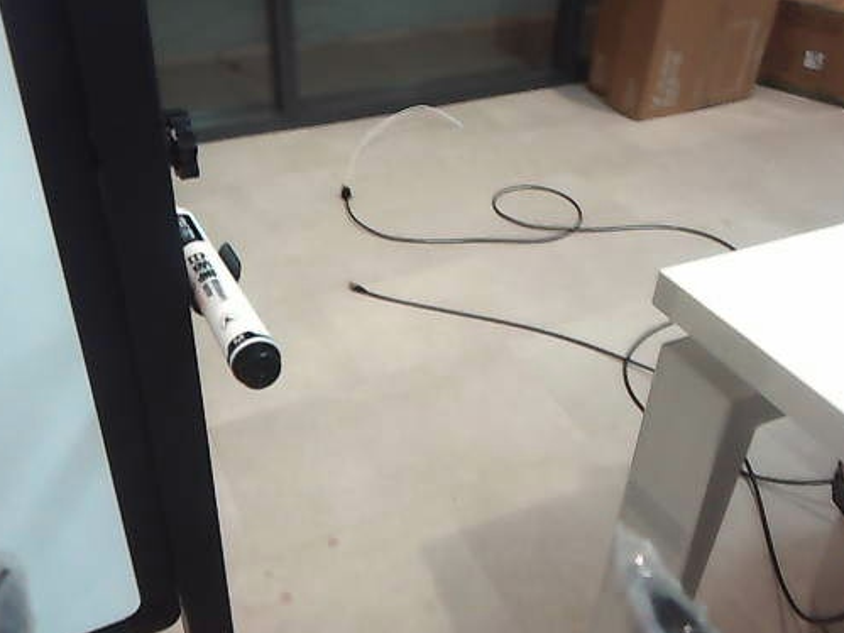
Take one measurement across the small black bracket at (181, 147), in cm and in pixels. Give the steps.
Real size ≈ 2.2 cm
Edges: (177, 109), (185, 178)
Apparent size = √((185 - 177)² + (178 - 109)²) = 69 px
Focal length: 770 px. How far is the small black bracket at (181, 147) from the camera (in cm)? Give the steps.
Distance from the camera = focal length × real size / apparent size = 770 × 2.2 / 69 = 24.6 cm
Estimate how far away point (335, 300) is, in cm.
168.5
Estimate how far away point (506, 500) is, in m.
1.235
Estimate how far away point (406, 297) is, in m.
1.704
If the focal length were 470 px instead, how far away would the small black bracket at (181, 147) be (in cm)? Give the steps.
Distance from the camera = focal length × real size / apparent size = 470 × 2.2 / 69 = 15.0 cm
